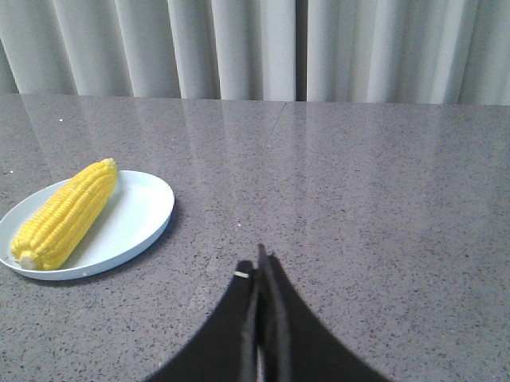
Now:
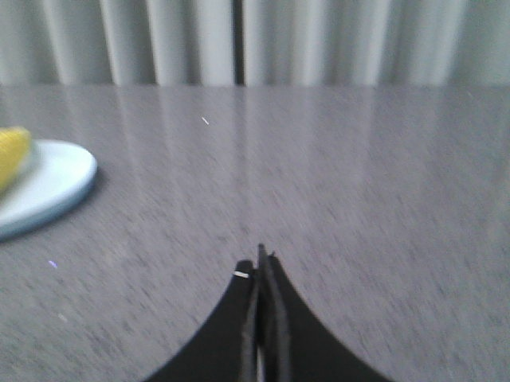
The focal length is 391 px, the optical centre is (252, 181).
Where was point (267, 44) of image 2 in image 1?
[330, 62]
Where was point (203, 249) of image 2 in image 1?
hidden
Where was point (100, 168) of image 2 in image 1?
[176, 199]
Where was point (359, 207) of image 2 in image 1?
[426, 260]
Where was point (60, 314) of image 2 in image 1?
[155, 358]
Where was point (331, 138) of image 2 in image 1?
[396, 172]
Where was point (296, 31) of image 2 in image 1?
[360, 49]
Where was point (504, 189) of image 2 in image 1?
out of view
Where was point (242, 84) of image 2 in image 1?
[303, 100]
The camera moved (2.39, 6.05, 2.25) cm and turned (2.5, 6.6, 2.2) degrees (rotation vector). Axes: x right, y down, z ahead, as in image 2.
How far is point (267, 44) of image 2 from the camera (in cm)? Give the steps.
In image 1: (330, 62)
Lens distortion: small
With the camera's turn undone = (330, 62) rotated by (-2.5, -6.6, -2.2) degrees = (279, 80)
Parallax in y = 80 − 44 = 36 px
Pixels from centre = 80 − 181 = -101 px
Depth = (focal length × move down − pixels from centre × move ahead) ÷ parallax = (391 × 6.05 − (-101) × 2.25) ÷ 36 = (2365.55 − (-227.25)) ÷ 36 = 2592.8 ÷ 36 = 72.0 cm
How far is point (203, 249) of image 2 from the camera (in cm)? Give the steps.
In image 1: hidden, so can't triangulate
Depth ≈ 30.5 cm
